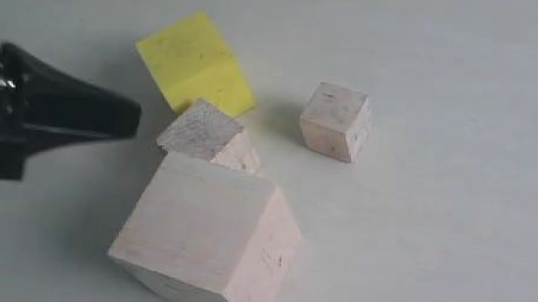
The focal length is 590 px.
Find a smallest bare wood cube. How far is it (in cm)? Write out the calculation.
Pixel: (336, 120)
Endpoints: (324, 153), (347, 89)
Size in the image = √((347 - 324)² + (153 - 89)²) = 68 px
True size ≈ 5.2 cm
Depth = focal length × true size / size in the image = 590 × 5.2 / 68 = 45.1 cm
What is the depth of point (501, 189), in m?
0.434
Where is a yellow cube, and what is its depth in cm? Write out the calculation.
Pixel: (193, 65)
Endpoints: (162, 92), (233, 56)
Size in the image = √((233 - 162)² + (92 - 56)²) = 80 px
True size ≈ 5.9 cm
Depth = focal length × true size / size in the image = 590 × 5.9 / 80 = 43.5 cm
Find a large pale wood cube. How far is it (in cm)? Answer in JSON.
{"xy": [208, 238], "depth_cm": 35.0}
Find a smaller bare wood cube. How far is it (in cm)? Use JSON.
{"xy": [206, 134], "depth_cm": 41.4}
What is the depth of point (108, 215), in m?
0.465
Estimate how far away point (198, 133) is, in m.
0.417
